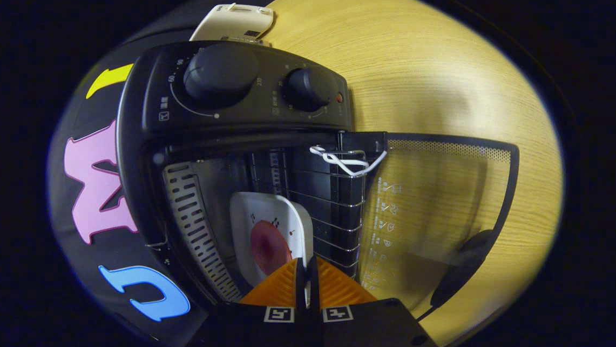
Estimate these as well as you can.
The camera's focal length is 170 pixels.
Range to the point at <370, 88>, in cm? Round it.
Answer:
16
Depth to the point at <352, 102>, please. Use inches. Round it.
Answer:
7
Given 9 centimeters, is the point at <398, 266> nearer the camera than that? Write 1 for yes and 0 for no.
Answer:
0
